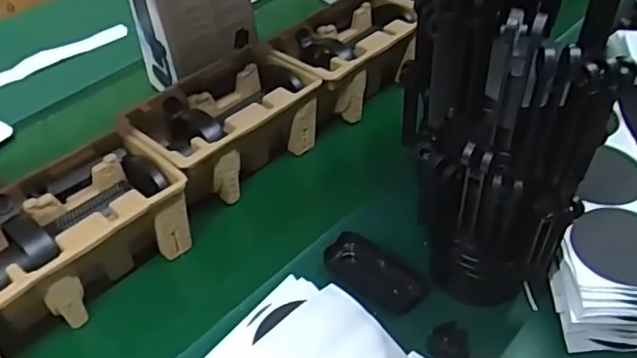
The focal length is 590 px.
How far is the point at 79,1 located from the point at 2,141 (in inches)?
21.11

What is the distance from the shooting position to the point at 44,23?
1.263 metres

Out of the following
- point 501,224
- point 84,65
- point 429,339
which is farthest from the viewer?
point 84,65

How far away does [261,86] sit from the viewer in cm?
78.8

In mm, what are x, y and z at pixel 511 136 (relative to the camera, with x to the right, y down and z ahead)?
(141, -31, 432)

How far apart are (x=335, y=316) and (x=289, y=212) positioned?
231mm

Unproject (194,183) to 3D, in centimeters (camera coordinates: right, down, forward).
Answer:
(-15.4, 0.5, 73.4)

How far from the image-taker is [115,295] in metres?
0.638

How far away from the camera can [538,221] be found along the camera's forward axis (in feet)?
1.580

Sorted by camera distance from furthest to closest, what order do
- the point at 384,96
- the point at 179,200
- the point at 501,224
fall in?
the point at 384,96 > the point at 179,200 > the point at 501,224

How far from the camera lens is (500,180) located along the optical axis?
1.484 ft

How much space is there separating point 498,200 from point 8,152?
71.7 centimetres

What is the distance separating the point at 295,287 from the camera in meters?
0.551

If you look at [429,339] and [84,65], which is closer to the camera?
[429,339]

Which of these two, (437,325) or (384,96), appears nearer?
(437,325)

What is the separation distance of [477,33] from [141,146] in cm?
41.5

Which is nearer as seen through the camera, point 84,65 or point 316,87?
point 316,87

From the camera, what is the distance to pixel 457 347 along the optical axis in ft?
1.846

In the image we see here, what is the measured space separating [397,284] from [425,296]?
3.5cm

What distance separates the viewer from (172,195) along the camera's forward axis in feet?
2.017

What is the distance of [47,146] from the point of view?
0.871 metres

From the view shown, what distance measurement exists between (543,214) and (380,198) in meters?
0.282

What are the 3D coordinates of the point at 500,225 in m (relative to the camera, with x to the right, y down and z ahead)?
(0.150, 0.038, 0.487)
